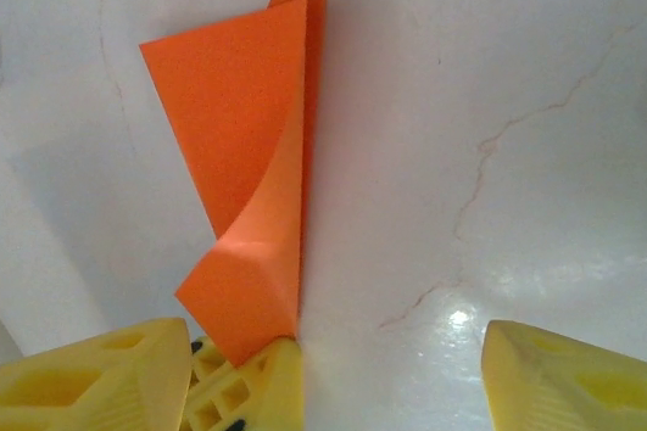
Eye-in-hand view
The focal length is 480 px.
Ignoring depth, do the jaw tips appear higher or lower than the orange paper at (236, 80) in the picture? lower
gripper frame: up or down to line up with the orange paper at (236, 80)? up
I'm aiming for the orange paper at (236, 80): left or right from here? left
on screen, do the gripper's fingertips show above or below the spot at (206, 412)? above
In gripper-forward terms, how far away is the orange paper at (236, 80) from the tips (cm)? 8.1 centimeters
